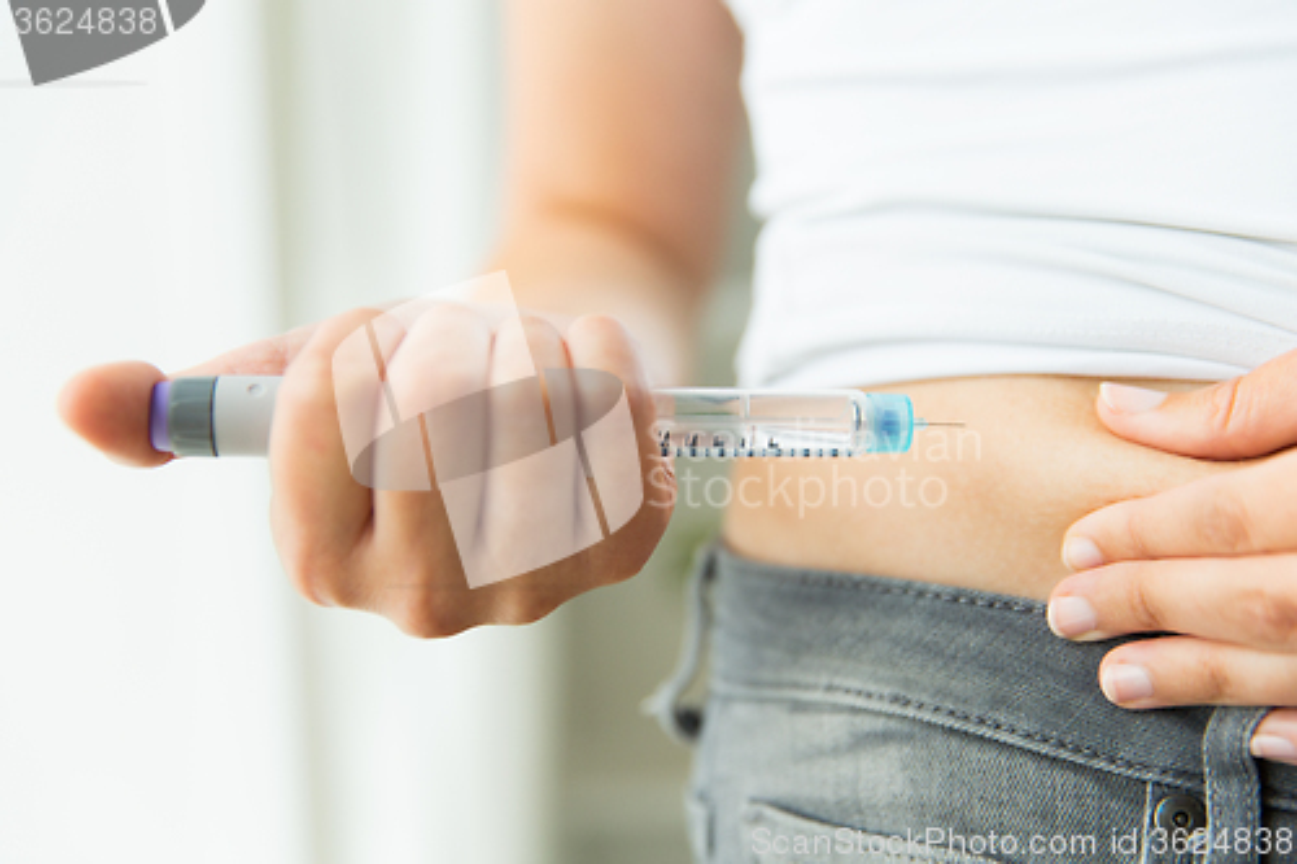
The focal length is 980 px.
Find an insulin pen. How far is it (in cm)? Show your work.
Position in the image: (678, 424)
Opposite edges: (156, 416), (958, 424)
Apparent size = √((958 - 156)² + (424 - 416)²) = 802 px
Physical size ≈ 14.8 cm
Depth = focal length · physical size / apparent size = 980 · 14.8 / 802 = 18.1 cm
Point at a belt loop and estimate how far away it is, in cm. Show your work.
Position in the image: (688, 657)
Opposite edges: (673, 738), (712, 543)
Apparent size = √((712 - 673)² + (738 - 543)²) = 199 px
Physical size ≈ 5.5 cm
Depth = focal length · physical size / apparent size = 980 · 5.5 / 199 = 27.1 cm
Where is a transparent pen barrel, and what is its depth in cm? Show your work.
Position in the image: (779, 421)
Opposite edges: (657, 421), (911, 424)
Apparent size = √((911 - 657)² + (424 - 421)²) = 254 px
Physical size ≈ 4.8 cm
Depth = focal length · physical size / apparent size = 980 · 4.8 / 254 = 18.5 cm
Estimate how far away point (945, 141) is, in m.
0.210
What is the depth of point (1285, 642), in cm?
15.9
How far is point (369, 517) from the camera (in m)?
0.150
